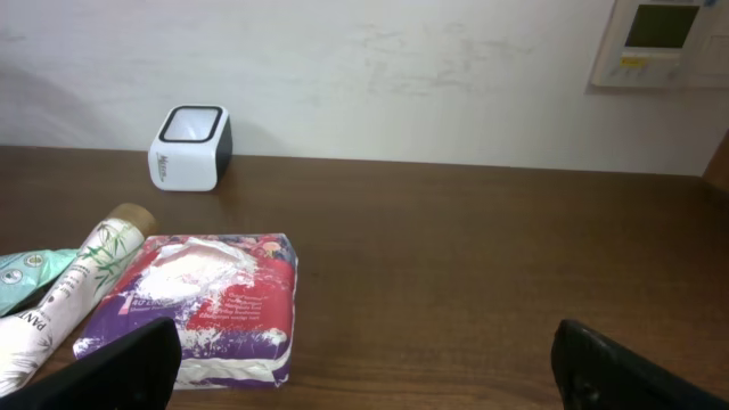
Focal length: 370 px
How far forward is the white leaf-printed tube, measured from the fingertips along where the gripper points?
=> Something like 5 inches.
lateral delta fingertips to the white leaf-printed tube
=> From here, 9 inches to the left.
